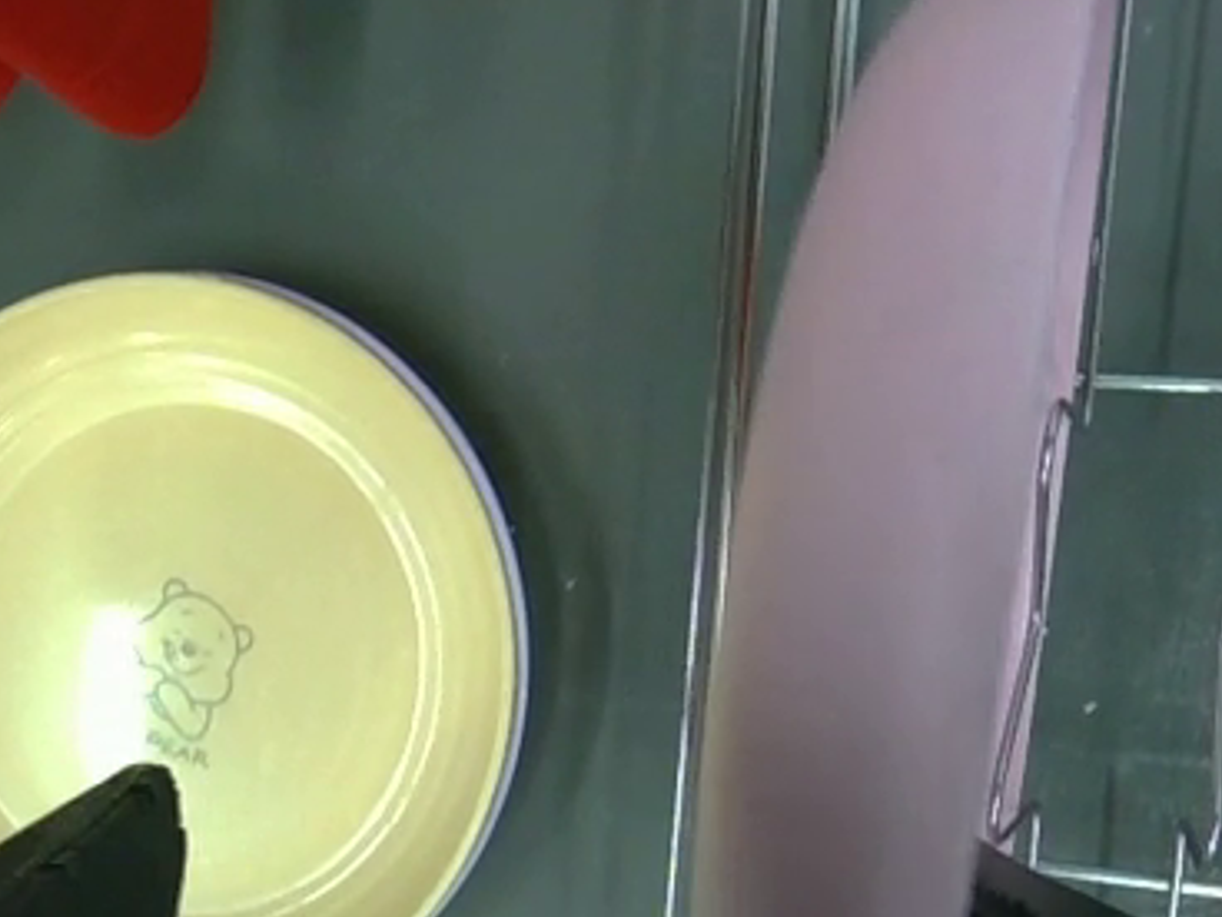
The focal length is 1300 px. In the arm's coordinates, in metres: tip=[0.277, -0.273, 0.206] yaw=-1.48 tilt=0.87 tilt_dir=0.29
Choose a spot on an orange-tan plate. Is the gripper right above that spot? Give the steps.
Orange-tan plate: at (161, 662)
Where the gripper would land: (669, 684)
Error right in the picture ≈ -0.139 m
Error up in the picture ≈ 0.004 m
Picture right, in the arm's axes = (cos(yaw), sin(yaw)) = (cos(-1.48), sin(-1.48)) = (0.091, -0.996)
Picture up, in the arm's axes = (-sin(yaw), cos(yaw)) = (0.996, 0.091)
Move = error right × picture right + error up × picture up = -0.139 × (0.091, -0.996) + 0.004 × (0.996, 0.091) = (-0.009, 0.139) m
Goal = tip + move = (0.277, -0.273) + (-0.009, 0.139) = (0.268, -0.134) m
Length of the move = √((-0.009)² + 0.139²) = 0.139 m
Lined up (within 0.02 m)? 0.139 ≥ 0.02, so no
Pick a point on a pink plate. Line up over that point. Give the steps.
Pink plate: at (865, 662)
Where the gripper would land: (669, 684)
Error right in the picture ≈ 0.040 m
Error up in the picture ≈ 0.017 m
Picture right, in the arm's axes = (cos(yaw), sin(yaw)) = (cos(-1.48), sin(-1.48)) = (0.091, -0.996)
Picture up, in the arm's axes = (-sin(yaw), cos(yaw)) = (0.996, 0.091)
Move = error right × picture right + error up × picture up = 0.040 × (0.091, -0.996) + 0.017 × (0.996, 0.091) = (0.021, -0.038) m
Goal = tip + move = (0.277, -0.273) + (0.021, -0.038) = (0.298, -0.311) m
Length of the move = √(0.021² + (-0.038)²) = 0.043 m
Already lined up (within 0.02 m)? 0.043 ≥ 0.02, so no
